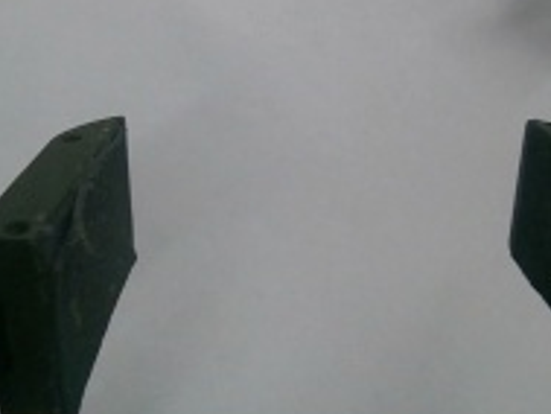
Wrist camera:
From the camera's viewpoint, the closer of the spot at (424, 39) and the spot at (202, 412) is the spot at (202, 412).
The spot at (252, 176) is farther from the camera than the spot at (199, 333) by 3.2 cm.
The spot at (543, 360) and the spot at (252, 176) sit about 11.3 cm from each other.
The straight-line distance between the spot at (459, 68) and the spot at (202, 412) is 18.8 cm.
Relative to the camera, the spot at (459, 68) sits at a depth of 27.5 cm.
